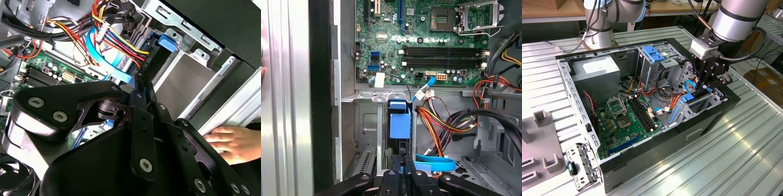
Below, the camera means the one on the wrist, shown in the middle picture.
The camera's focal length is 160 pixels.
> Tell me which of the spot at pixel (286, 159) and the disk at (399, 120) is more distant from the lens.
spot at pixel (286, 159)
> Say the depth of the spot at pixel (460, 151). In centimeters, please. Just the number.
33.1
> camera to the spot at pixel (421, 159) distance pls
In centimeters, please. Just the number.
21.8
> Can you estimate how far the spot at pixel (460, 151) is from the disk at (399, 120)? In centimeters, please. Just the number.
22.7
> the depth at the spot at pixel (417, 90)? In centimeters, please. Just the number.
31.7
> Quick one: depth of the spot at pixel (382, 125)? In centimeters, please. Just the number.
17.5
